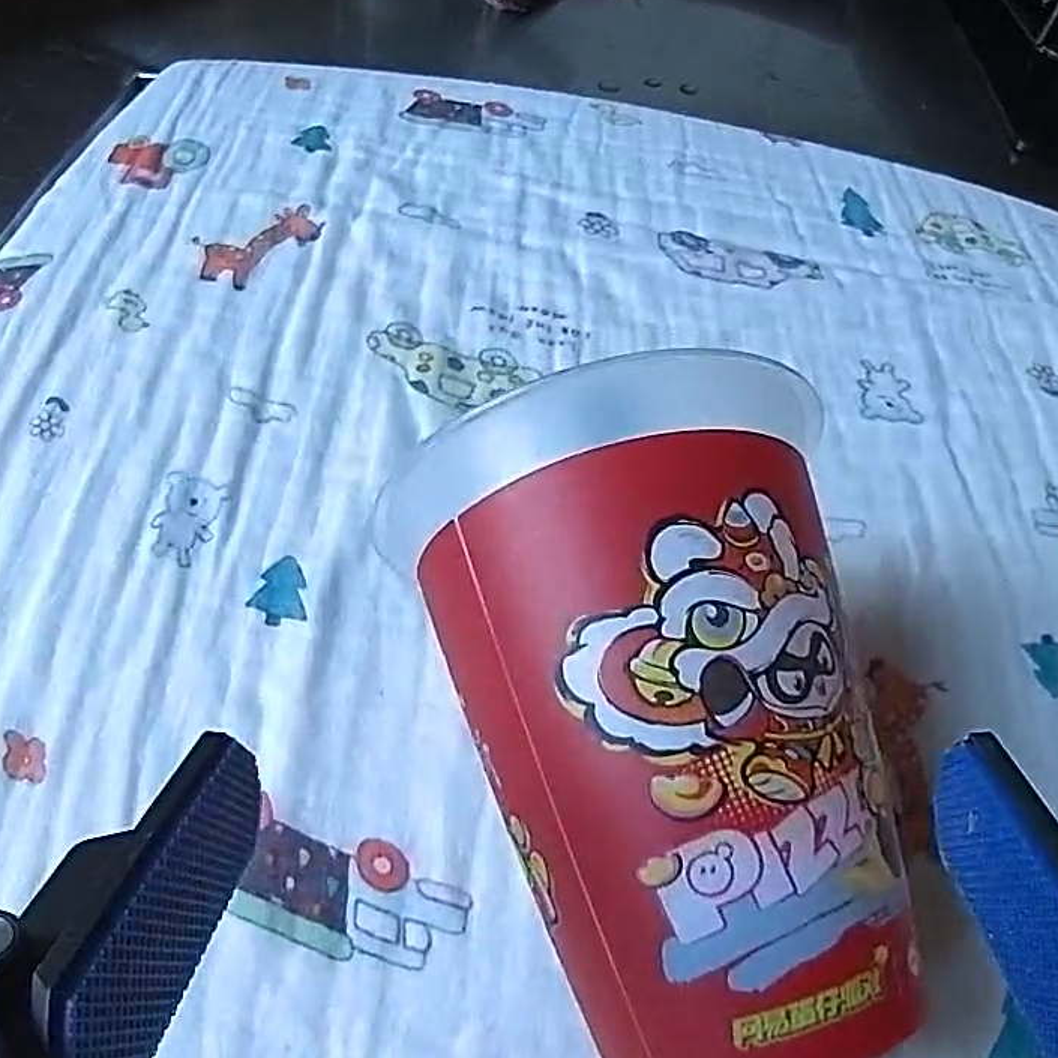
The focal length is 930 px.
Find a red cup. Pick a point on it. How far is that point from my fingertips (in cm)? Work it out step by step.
Where the fingertips would meet: pixel (598, 733), depth ≈ 13.1 cm
Red cup: pixel (611, 542), depth ≈ 13.9 cm
Forward = object depth - fingertip depth = 13.9 - 13.1 = 0.8 cm
Right of the fingertips ≈ 0.2 cm
Down from the fingertips ≈ -2.7 cm
Total distance = √(forward² + right² + down²) = √(0.8² + 0.2² + (-2.7)²) = 2.8 cm
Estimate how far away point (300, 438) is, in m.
0.237
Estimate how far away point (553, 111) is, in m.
0.350
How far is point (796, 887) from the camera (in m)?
0.124
